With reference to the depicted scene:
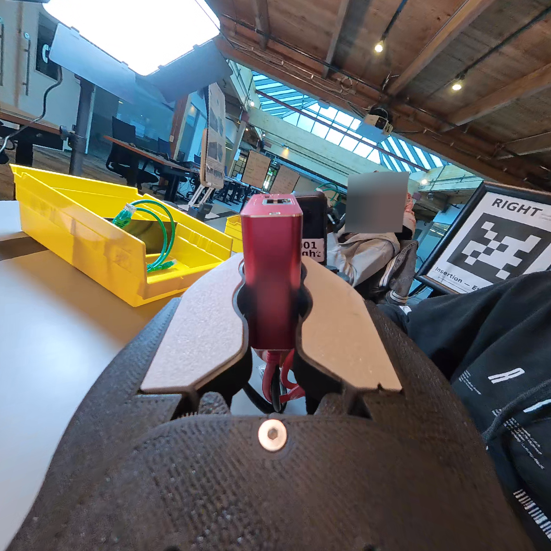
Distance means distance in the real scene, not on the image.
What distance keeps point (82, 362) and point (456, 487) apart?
29.1 centimetres

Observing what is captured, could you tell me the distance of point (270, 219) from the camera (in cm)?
8.8

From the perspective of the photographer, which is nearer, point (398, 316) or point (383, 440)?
point (383, 440)

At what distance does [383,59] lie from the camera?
3.578 metres

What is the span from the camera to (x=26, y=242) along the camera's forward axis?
36.4cm

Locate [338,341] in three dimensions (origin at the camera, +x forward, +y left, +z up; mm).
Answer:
(76, -20, -22)

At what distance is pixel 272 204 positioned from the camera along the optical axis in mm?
99

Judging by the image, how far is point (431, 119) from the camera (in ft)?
13.933

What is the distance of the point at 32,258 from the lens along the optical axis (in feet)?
1.108

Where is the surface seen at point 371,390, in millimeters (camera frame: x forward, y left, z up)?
(63, -26, -31)

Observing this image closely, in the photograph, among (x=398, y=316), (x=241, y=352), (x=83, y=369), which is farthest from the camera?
(x=398, y=316)

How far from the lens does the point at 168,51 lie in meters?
0.545

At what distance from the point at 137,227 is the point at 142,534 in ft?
1.558

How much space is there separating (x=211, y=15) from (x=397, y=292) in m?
1.034

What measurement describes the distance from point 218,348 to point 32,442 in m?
0.199

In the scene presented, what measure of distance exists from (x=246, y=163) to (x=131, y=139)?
6.551ft

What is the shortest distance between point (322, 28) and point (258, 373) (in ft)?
16.541

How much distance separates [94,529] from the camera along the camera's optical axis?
3.8 centimetres

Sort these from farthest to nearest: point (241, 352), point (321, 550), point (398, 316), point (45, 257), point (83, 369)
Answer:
1. point (398, 316)
2. point (45, 257)
3. point (83, 369)
4. point (241, 352)
5. point (321, 550)

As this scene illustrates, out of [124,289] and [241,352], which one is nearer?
[241,352]

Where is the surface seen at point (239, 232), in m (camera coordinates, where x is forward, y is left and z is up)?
(0.789, 0.121, 0.143)

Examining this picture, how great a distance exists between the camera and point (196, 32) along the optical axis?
49.5 cm
